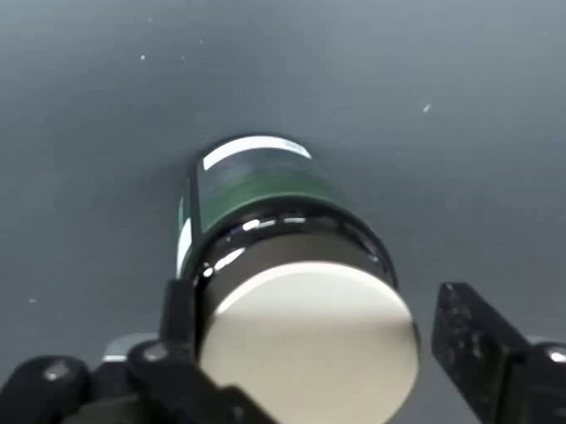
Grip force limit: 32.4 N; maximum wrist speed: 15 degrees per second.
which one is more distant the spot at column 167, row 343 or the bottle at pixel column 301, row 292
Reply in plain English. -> The bottle at pixel column 301, row 292 is the farther one.
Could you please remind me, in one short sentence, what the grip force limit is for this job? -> The grip force limit for this job is 32.4 N.
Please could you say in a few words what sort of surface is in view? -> A plain, dark grey flat surface
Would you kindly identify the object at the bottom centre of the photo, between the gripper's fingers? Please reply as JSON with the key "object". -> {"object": "bottle with a pale lid"}
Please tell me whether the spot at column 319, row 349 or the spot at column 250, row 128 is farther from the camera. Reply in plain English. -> The spot at column 250, row 128 sits farther back.
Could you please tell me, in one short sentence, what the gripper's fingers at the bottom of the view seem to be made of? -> They seem to be made of black plastic or metal, with some shiny metal fasteners.
